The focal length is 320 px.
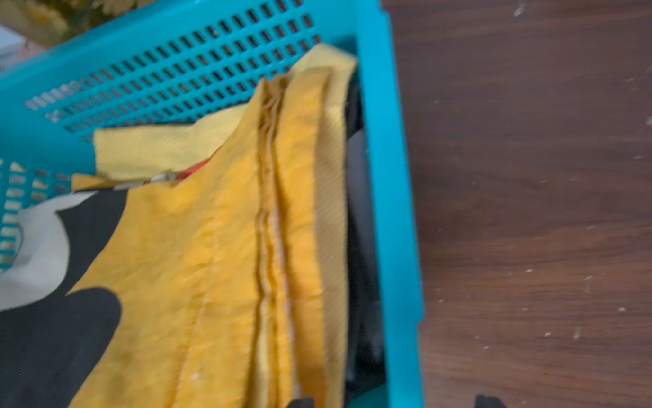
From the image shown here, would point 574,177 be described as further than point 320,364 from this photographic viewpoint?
Yes

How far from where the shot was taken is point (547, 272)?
0.190m

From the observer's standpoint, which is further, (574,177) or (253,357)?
(574,177)

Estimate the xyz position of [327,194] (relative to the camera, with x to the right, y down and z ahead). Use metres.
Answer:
(0.002, -0.004, 0.154)

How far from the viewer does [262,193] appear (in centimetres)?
16.3

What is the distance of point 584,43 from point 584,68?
0.72 inches

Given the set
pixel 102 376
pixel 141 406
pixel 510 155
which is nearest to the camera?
pixel 141 406

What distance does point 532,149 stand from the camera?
213mm

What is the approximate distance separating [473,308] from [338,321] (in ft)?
0.391

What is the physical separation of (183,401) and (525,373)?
19.4 cm

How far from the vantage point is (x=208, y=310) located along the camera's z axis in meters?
0.161

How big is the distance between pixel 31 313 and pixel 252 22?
0.249 metres

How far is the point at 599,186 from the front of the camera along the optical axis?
19.0cm

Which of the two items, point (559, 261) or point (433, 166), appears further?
point (433, 166)

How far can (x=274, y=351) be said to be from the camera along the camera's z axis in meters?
0.131

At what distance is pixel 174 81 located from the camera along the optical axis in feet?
0.860

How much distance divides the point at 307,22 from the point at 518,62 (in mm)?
157

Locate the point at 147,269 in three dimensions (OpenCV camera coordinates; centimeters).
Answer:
(-11.9, 4.3, 23.3)

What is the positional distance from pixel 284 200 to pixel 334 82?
0.216 ft

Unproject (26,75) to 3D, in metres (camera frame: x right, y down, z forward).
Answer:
(-0.202, -0.080, 0.261)

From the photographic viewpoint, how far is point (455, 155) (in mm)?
234

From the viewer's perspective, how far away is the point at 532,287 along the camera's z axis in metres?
0.191

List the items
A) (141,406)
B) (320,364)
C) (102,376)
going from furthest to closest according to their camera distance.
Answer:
1. (102,376)
2. (141,406)
3. (320,364)
